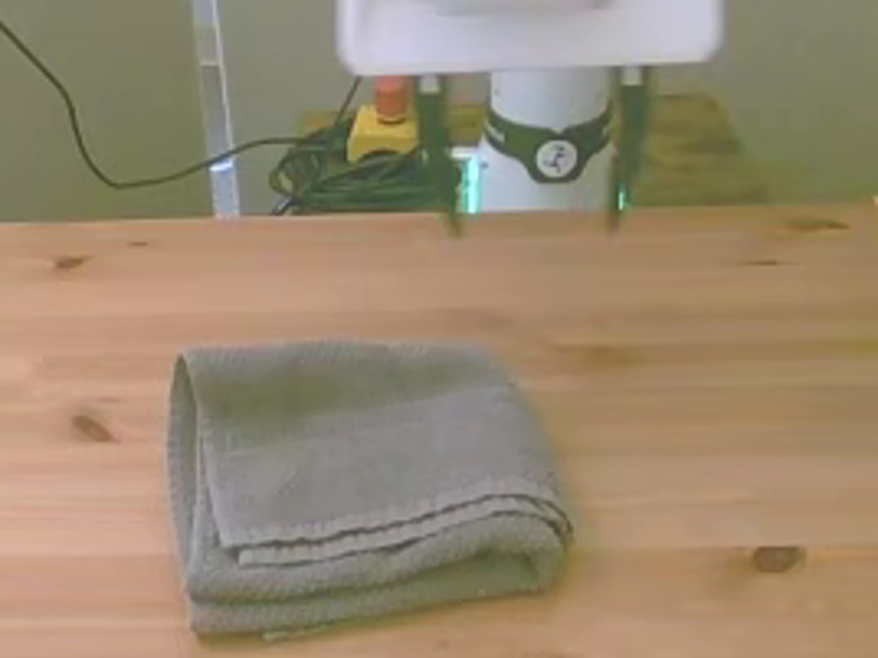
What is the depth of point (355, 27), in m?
0.70
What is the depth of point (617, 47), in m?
0.68
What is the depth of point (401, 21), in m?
0.69
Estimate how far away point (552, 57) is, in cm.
69.0
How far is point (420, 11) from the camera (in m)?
0.69
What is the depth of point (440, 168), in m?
0.73
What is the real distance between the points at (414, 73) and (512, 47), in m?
0.06
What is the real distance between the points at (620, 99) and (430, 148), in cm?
10.9
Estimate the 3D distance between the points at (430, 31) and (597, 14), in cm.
8.9
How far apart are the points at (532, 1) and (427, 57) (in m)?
0.06
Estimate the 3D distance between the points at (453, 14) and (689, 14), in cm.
12.3
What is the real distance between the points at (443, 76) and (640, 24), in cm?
10.9
